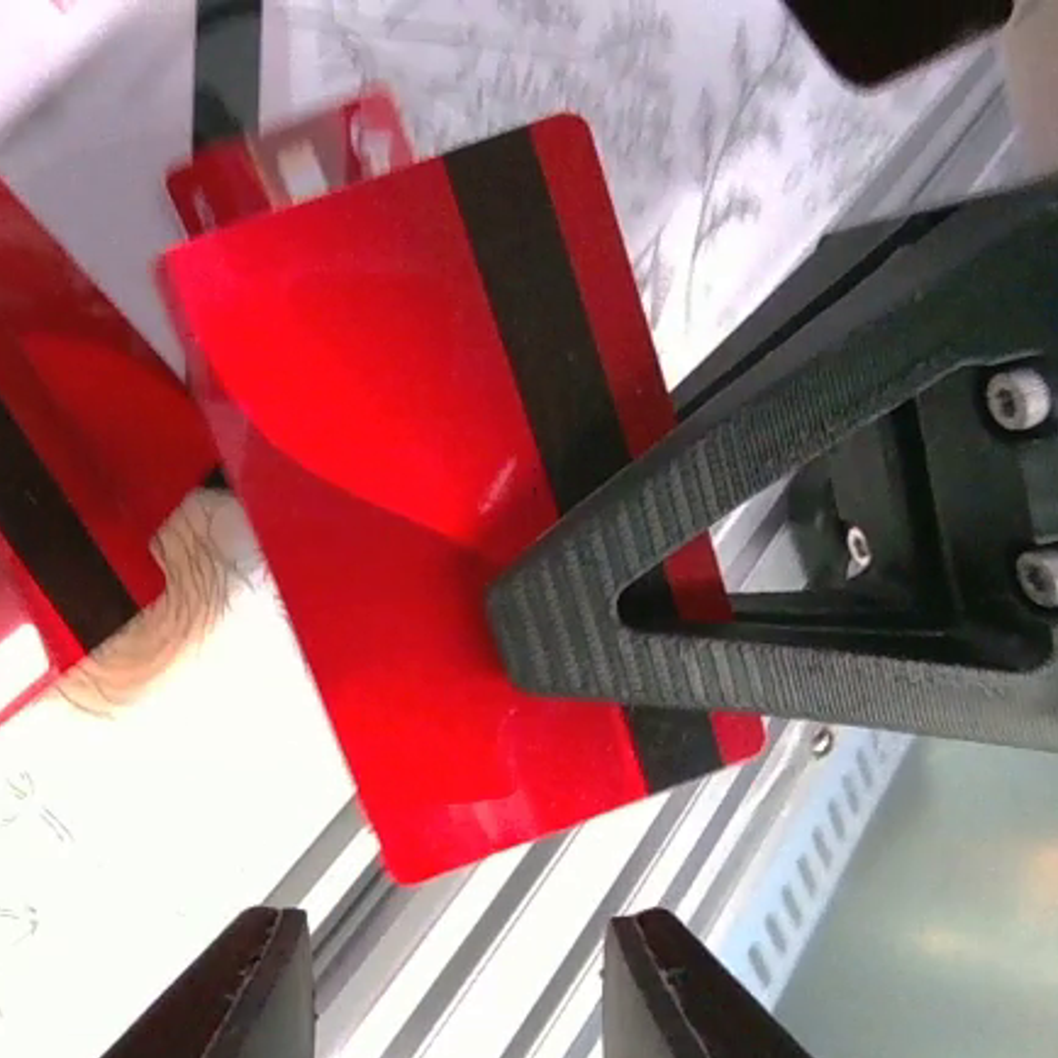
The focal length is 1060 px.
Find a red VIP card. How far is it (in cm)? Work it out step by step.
Location: (413, 323)
Edges: (366, 184), (578, 820)
Apparent span = sqrt((578 - 366)^2 + (820 - 184)^2) = 670 px
True span: about 8.2 cm
Depth = focal length * true span / apparent span = 1060 * 8.2 / 670 = 13.0 cm
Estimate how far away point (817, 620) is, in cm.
13.5
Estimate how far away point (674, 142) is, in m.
0.256
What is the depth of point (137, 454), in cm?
16.4
